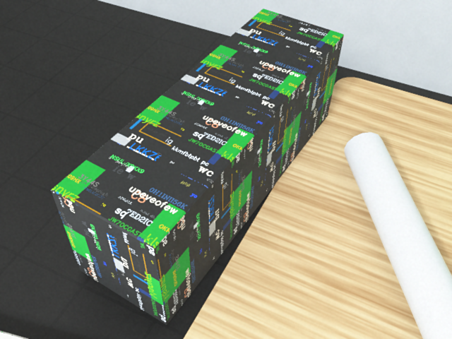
Query: So how long's the box?
Result: 20.1 cm
